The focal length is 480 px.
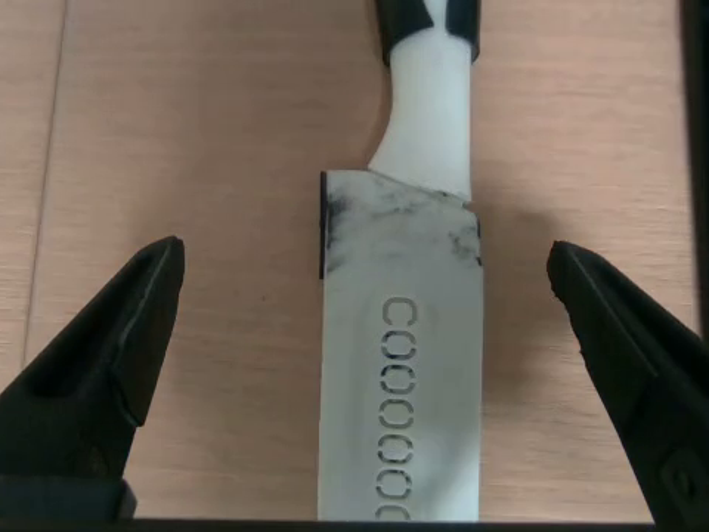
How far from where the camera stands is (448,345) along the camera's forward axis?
0.431ft

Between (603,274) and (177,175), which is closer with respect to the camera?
(603,274)

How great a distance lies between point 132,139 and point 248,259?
59mm

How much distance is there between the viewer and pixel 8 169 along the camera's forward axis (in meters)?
0.158

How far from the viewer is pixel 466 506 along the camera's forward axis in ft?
0.431

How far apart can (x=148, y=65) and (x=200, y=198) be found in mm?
54

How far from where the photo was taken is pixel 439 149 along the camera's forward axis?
0.475ft

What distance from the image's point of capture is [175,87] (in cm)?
16.5

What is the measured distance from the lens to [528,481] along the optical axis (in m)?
0.145

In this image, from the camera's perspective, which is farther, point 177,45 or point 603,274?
point 177,45

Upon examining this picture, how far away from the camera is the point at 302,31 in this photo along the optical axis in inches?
6.71

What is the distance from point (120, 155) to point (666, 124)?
0.609ft

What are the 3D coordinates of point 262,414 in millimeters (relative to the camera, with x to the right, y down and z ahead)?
(-28, 46, 147)

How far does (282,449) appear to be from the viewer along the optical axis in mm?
145

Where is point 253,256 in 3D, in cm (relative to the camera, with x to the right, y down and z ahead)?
(-3.3, -0.3, 15.5)

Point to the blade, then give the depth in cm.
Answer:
(403, 340), 13.1 cm

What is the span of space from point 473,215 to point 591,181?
2.10 inches
